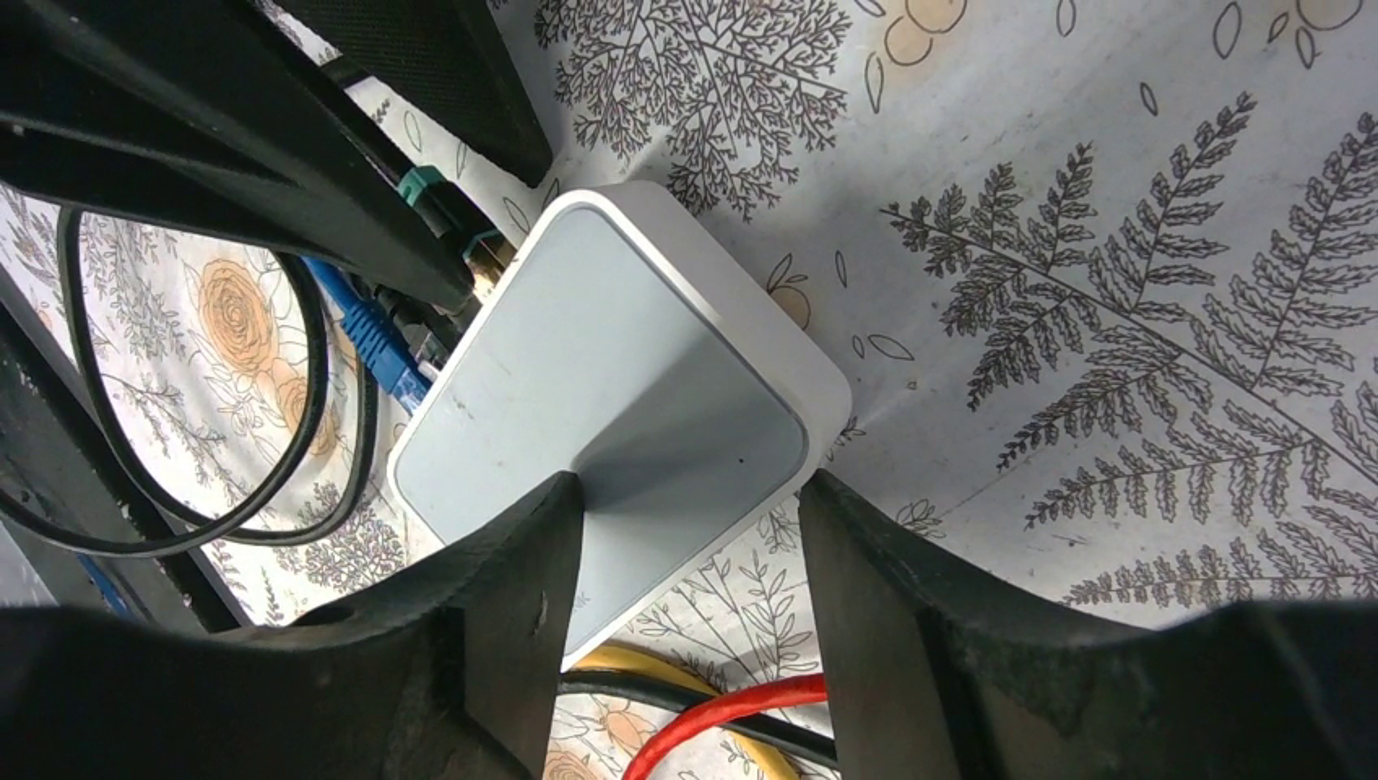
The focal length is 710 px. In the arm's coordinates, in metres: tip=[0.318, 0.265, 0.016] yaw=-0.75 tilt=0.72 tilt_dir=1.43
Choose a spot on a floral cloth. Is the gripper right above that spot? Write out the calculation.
Floral cloth: pixel (1040, 190)
Spot straight below the gripper: (691, 484)
Error right in the picture ≈ 0.059 m
Error up in the picture ≈ 0.059 m
Picture right, in the arm's axes = (cos(yaw), sin(yaw)) = (cos(-0.75), sin(-0.75)) = (0.732, -0.682)
Picture up, in the arm's axes = (-sin(yaw), cos(yaw)) = (0.682, 0.732)
Move = error right × picture right + error up × picture up = 0.059 × (0.732, -0.682) + 0.059 × (0.682, 0.732) = (0.083, 0.003) m
Goal = tip + move = (0.318, 0.265) + (0.083, 0.003) = (0.401, 0.268) m
Length of the move = √(0.083² + 0.003²) = 0.083 m
Lined up (within 0.02 m)? 0.083 ≥ 0.02, so no
